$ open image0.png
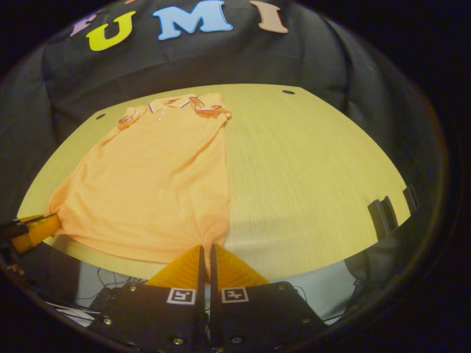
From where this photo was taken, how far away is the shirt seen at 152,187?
About 21.2 cm

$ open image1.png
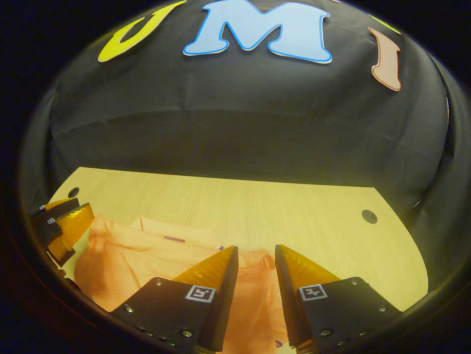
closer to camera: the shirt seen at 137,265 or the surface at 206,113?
The shirt seen at 137,265

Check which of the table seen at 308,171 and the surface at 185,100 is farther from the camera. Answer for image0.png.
The surface at 185,100

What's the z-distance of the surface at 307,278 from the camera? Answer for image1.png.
About 7.4 cm

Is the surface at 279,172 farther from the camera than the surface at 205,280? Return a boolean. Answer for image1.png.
True

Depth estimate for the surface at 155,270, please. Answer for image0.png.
About 13.3 cm

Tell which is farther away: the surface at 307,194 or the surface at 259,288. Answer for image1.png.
The surface at 307,194

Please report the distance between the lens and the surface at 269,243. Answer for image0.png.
About 16.5 cm

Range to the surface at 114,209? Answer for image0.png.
About 17.8 cm

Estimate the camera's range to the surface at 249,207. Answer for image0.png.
About 19.8 cm

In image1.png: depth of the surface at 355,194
About 35.9 cm

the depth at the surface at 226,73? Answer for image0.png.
About 58.6 cm

